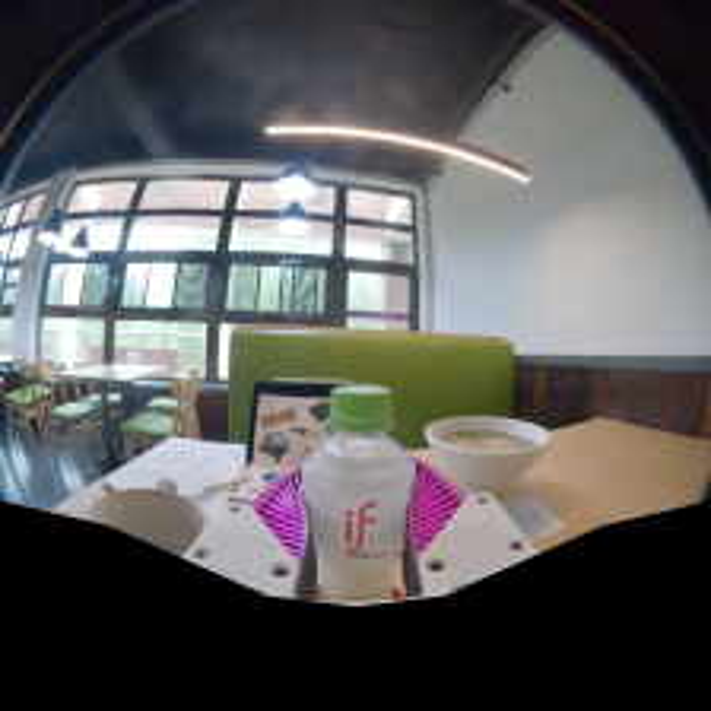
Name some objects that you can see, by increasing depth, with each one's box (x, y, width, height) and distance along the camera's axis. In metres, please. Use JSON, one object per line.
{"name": "white paper sheet", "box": [502, 495, 63, 45], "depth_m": 0.269}
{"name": "beige bowl", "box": [425, 416, 124, 76], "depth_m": 0.292}
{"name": "white paper sheet", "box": [105, 438, 139, 57], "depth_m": 0.396}
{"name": "linear ceiling light", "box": [267, 124, 263, 60], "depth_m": 0.889}
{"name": "green bench seat", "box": [229, 330, 285, 118], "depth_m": 1.149}
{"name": "wooden chair", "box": [121, 378, 76, 82], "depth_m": 1.286}
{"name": "black pendant lamp", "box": [273, 162, 44, 41], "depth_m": 1.645}
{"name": "wooden chair", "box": [146, 371, 54, 67], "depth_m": 1.948}
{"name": "black pendant lamp", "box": [276, 203, 32, 32], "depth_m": 2.173}

